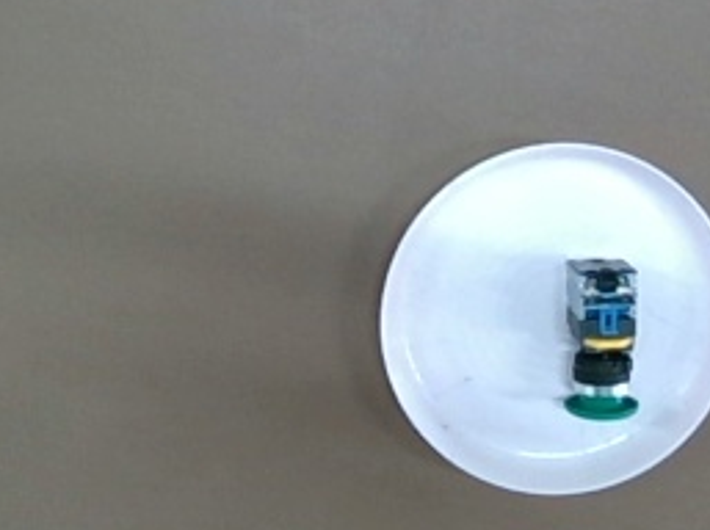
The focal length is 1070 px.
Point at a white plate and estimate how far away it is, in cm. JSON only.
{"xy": [479, 349], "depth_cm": 55.8}
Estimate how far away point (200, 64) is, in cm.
53.9
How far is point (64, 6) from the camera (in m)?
0.532
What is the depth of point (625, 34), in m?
0.548
